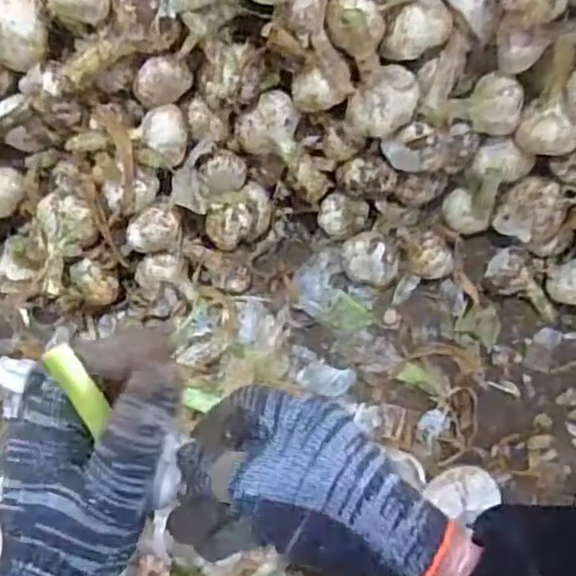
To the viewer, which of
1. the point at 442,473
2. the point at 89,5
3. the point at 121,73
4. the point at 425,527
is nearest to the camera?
the point at 425,527

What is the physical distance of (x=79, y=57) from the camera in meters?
0.54

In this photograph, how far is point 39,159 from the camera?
582mm

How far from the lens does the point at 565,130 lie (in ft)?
2.01

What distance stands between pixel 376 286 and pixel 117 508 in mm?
478

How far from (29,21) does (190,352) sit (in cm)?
30.4

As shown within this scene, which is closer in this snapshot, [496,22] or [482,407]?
[496,22]

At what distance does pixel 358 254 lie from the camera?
0.65 meters

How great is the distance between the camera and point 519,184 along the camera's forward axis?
0.66 metres

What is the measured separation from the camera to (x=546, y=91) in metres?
0.61

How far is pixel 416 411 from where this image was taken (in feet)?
2.18

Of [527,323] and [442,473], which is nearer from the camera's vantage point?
[442,473]

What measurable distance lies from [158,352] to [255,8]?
37.2 cm

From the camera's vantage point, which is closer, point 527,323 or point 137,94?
point 137,94

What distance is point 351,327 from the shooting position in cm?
68.2

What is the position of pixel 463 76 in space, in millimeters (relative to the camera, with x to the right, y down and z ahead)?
(154, -184, 623)

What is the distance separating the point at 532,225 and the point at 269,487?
50.2 cm

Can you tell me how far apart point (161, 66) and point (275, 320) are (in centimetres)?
24.0

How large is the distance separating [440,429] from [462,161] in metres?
0.26

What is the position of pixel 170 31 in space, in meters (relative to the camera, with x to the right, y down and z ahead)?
(-0.096, -0.203, 0.543)

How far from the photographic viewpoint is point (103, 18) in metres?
0.54

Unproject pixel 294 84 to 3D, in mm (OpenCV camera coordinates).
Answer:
(4, -176, 600)

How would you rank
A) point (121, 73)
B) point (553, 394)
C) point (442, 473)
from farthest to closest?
point (553, 394)
point (442, 473)
point (121, 73)
